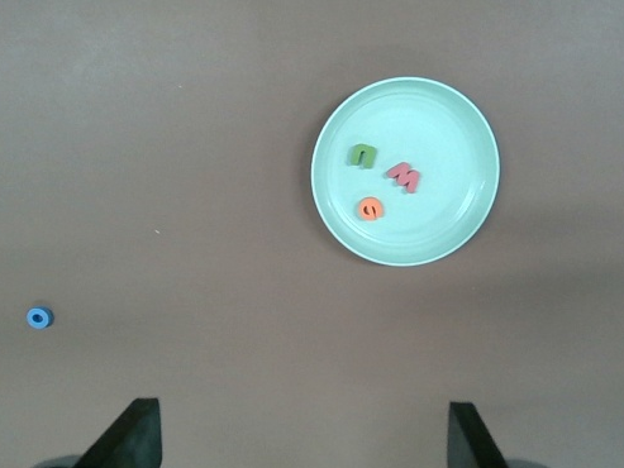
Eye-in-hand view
Operator: closer one? the spot at (234, 449) / the spot at (290, 67)
Robot: the spot at (290, 67)
Operator: Could you tell me how far apart the spot at (189, 237) and the spot at (405, 333) really are?
Robot: 275 mm
Operator: Distance of the spot at (271, 354) relative to the spot at (290, 67)?
Robot: 329 mm
Operator: Estimate depth: the spot at (405, 333).
Robot: 578 mm
Operator: So how far away from us is the spot at (271, 354) in this picture?
Robot: 590 mm
Operator: I'd like the distance from the camera to the spot at (189, 237).
Robot: 558 mm
Operator: distance from camera to the spot at (298, 192)?
Robot: 542 mm
Operator: What's the z-distance of the spot at (347, 351) from the camera?
Robot: 586 mm
